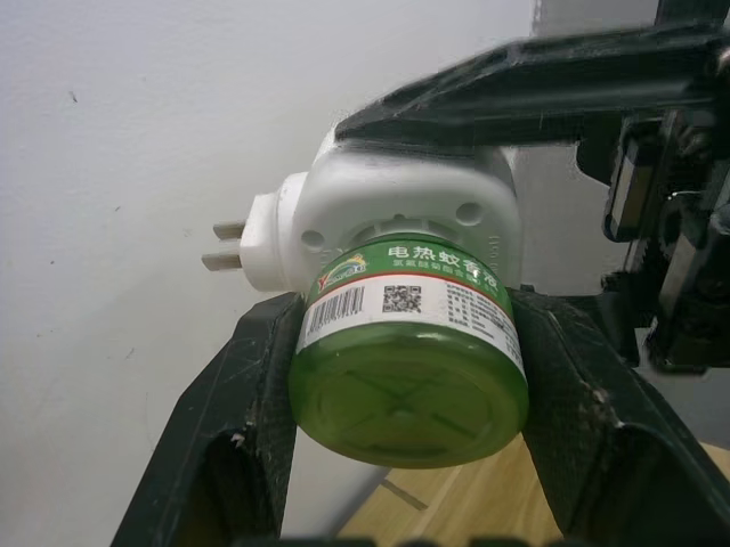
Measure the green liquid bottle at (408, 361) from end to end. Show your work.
Real size ≈ 4.5 cm
Endpoints: (408, 233), (408, 467)
Size in the image = 467 - 233 = 234 px
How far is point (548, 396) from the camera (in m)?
0.071
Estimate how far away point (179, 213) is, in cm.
23.4
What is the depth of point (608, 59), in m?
0.075
